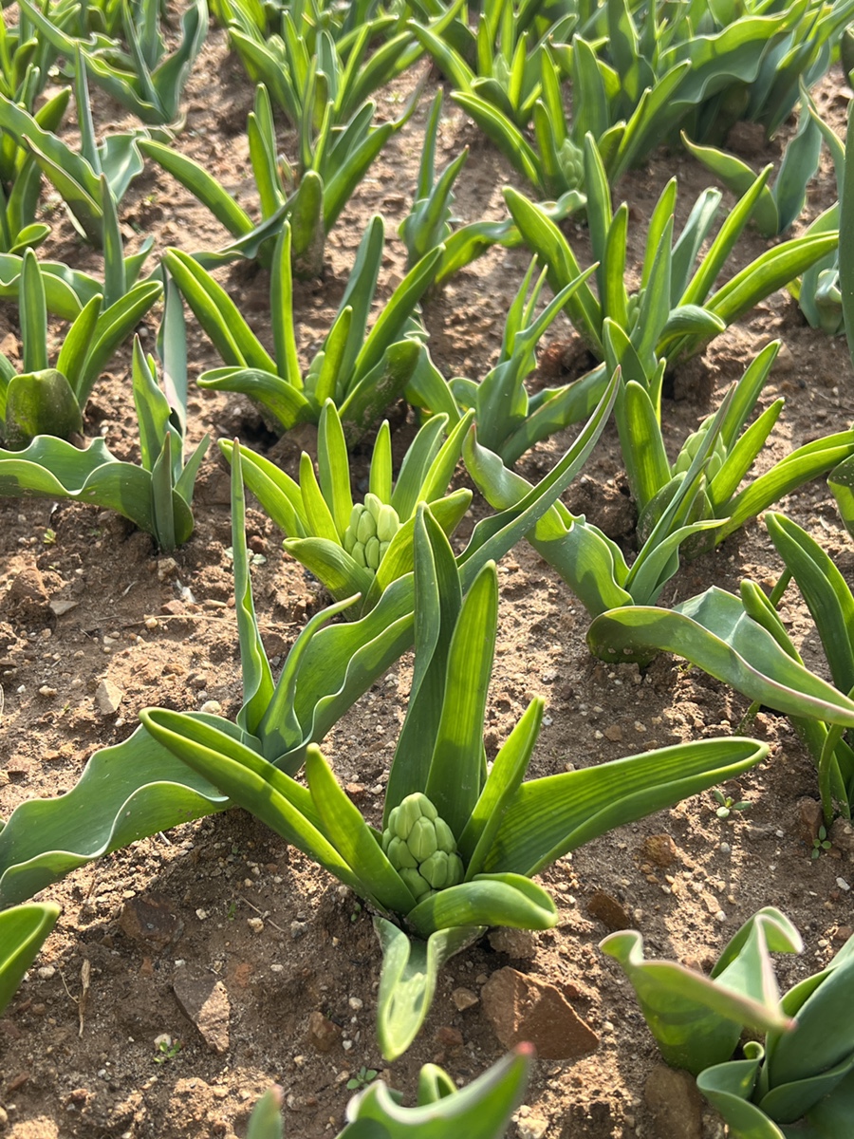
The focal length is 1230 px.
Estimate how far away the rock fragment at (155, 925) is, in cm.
50.6
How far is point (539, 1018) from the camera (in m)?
0.47
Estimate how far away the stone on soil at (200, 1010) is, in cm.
48.1
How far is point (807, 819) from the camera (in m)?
0.55
